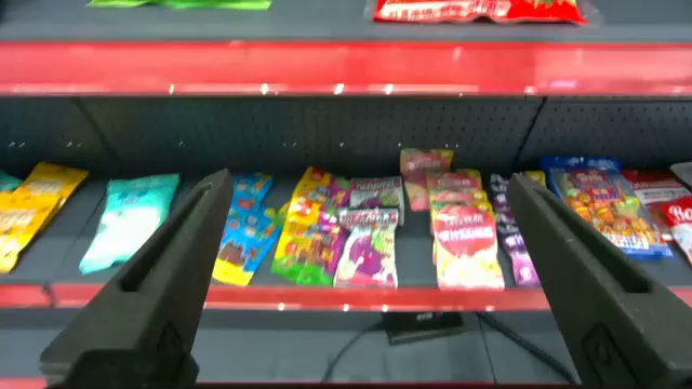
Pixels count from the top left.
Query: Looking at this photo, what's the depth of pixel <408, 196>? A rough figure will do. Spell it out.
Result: seven hundred twenty millimetres
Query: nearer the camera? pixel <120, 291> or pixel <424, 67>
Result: pixel <120, 291>
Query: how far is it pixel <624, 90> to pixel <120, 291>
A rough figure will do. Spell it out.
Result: three hundred seventy-two millimetres
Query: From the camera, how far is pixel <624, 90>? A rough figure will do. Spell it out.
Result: two hundred ninety-four millimetres
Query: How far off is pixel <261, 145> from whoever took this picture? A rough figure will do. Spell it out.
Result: seven hundred twenty-nine millimetres
